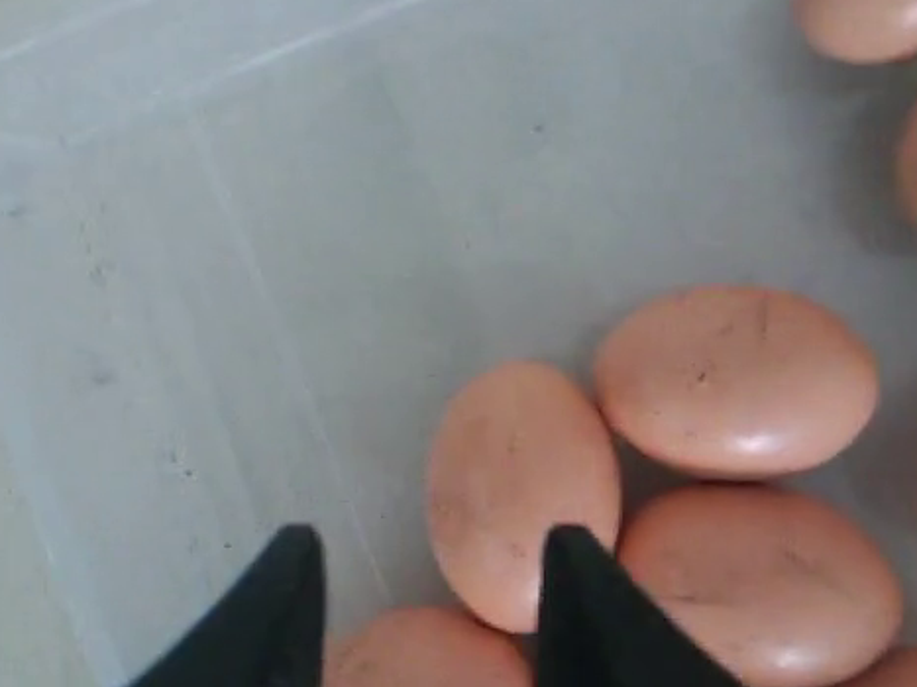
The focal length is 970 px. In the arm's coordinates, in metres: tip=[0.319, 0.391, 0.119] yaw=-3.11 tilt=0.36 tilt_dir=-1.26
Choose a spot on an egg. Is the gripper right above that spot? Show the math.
Egg: pixel (525, 460)
Where the gripper would land: (470, 489)
Gap right in the image ≈ 0.010 m
Gap up in the image ≈ 0.007 m
Image right, in the arm's axes = (cos(yaw), sin(yaw)) = (cos(-3.11), sin(-3.11)) = (-1.000, -0.032)
Image up, in the arm's axes = (-sin(yaw), cos(yaw)) = (0.032, -1.000)
Move = gap right * image right + gap up * image up = 0.010 * (-1.000, -0.032) + 0.007 * (0.032, -1.000) = (-0.010, -0.007) m
New position = tip + move = (0.319, 0.391) + (-0.010, -0.007) = (0.309, 0.384) m
Distance to move = sqrt((-0.010)^2 + (-0.007)^2) = 0.012 m
Lined up (within 0.02 m)? 0.012 < 0.02, so yes
